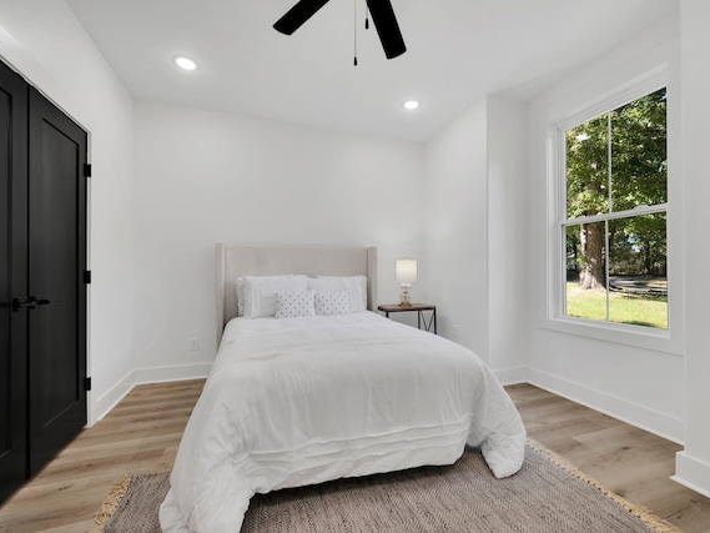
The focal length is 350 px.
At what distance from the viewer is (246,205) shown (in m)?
3.76

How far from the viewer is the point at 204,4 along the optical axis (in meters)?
2.19

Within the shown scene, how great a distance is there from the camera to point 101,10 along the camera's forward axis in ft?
7.35

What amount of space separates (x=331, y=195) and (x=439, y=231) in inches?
53.8

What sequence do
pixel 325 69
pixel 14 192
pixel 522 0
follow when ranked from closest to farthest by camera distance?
pixel 14 192
pixel 522 0
pixel 325 69

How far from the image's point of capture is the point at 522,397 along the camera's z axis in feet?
9.98

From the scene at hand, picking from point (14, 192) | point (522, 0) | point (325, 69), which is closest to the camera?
point (14, 192)

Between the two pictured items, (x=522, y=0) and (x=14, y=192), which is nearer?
(x=14, y=192)

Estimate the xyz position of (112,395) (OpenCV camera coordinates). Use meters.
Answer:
(-1.98, 1.05, 2.83)

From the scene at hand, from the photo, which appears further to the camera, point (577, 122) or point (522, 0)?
point (577, 122)

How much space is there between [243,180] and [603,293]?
3581mm

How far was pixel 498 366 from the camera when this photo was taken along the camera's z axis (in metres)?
3.37

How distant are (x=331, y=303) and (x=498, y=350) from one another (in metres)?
1.69

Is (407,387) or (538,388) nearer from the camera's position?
(407,387)

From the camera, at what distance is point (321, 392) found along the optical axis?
1658 millimetres

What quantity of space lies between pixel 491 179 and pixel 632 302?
1.54m

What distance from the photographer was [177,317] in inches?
138

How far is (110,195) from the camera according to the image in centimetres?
286

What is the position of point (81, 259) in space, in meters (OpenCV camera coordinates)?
(-1.93, -0.05, 2.43)

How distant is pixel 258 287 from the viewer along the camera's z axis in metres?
3.34

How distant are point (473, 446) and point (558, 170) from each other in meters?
2.63

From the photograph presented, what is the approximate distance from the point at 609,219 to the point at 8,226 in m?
3.93

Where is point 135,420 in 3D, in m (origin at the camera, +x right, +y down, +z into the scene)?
(-1.63, 1.14, 2.56)
